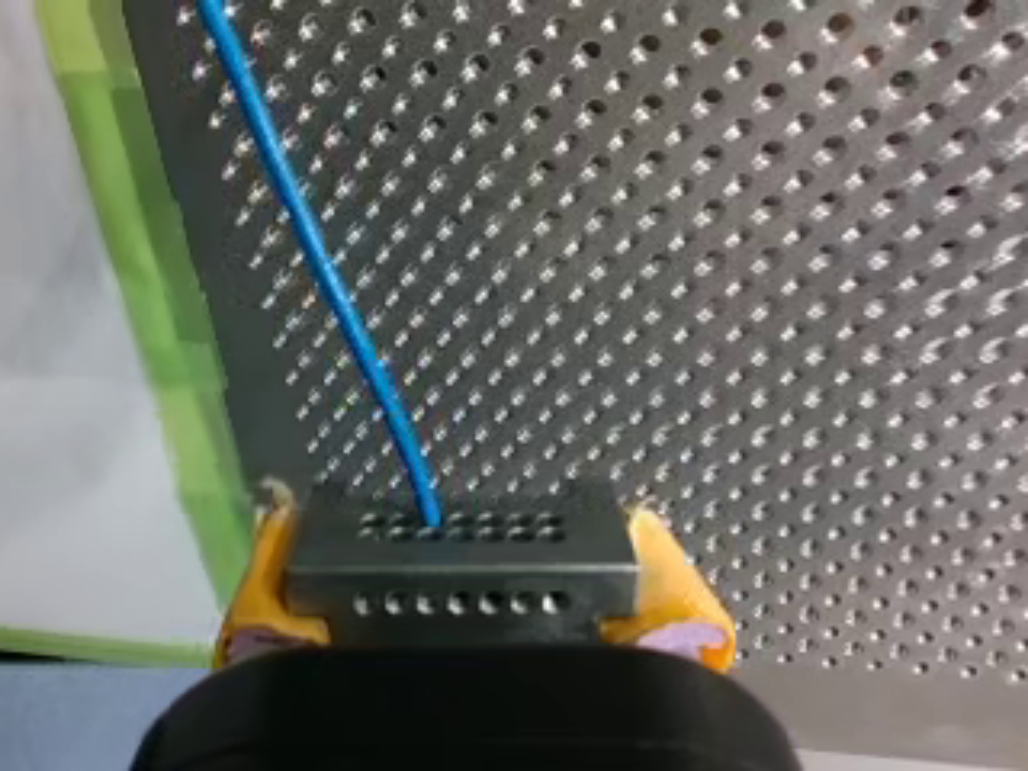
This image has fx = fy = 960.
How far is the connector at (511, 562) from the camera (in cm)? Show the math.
Actual size ≈ 4.1 cm
Edge pixels: (290, 562), (634, 562)
Size in pixels = 634 − 290 = 344 px
Distance from the camera = focal length × actual size ÷ size in pixels = 960 × 4.1 ÷ 344 = 11.4 cm
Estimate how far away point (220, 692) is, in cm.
8.3
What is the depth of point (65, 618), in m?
0.63
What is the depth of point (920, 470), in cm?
39.5
